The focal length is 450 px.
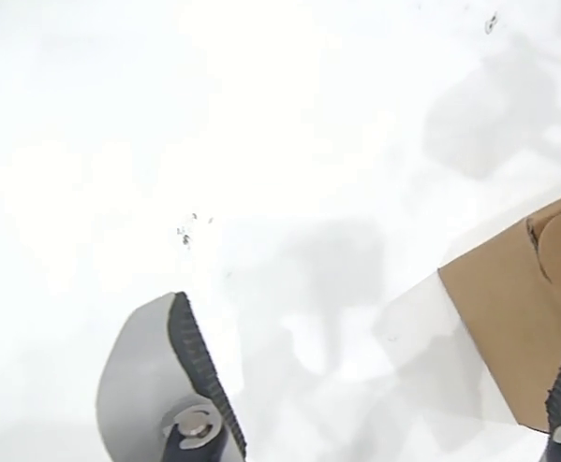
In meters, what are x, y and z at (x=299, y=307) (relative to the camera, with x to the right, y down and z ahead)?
(0.007, 0.032, 0.192)

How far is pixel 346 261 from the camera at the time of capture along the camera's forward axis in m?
0.20

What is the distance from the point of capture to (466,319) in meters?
0.18

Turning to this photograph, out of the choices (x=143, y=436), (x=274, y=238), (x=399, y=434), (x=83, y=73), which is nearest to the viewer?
(x=143, y=436)

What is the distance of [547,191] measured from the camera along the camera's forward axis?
0.20m

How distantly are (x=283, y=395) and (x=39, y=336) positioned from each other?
0.324 feet

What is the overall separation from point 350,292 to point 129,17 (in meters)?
0.15

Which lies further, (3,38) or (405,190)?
(3,38)

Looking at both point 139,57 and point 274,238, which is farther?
point 139,57

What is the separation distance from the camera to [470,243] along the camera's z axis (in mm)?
196

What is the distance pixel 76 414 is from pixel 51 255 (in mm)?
65

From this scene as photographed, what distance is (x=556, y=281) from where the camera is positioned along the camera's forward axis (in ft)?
0.35

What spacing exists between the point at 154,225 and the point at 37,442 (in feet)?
0.32

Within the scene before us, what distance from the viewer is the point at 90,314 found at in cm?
19.6

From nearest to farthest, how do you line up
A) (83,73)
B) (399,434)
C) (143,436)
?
(143,436) → (399,434) → (83,73)

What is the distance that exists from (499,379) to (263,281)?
0.11m

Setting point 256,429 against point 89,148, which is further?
point 89,148

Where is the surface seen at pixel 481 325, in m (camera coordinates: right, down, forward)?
(0.081, 0.037, 0.170)

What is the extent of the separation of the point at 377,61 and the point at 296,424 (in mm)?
168

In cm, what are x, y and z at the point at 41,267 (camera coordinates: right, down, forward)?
(-9.5, 1.6, 20.2)

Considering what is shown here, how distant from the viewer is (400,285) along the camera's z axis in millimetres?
193

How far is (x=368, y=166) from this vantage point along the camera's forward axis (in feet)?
0.68

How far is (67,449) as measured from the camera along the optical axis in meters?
0.18
